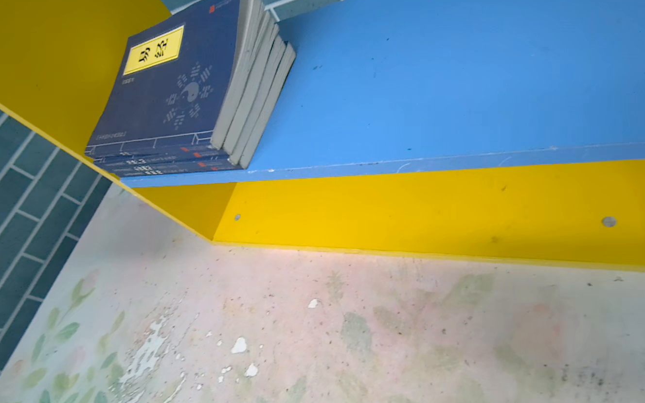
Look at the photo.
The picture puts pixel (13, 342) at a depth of 0.654 m.
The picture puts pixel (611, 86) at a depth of 0.170 m.
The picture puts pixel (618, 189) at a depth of 0.256 m.
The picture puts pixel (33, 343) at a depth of 0.591 m.
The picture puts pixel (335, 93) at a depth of 0.290 m.
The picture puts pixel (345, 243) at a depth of 0.371 m.
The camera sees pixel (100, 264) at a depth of 0.618 m.
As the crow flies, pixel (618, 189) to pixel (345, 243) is 0.261 m.
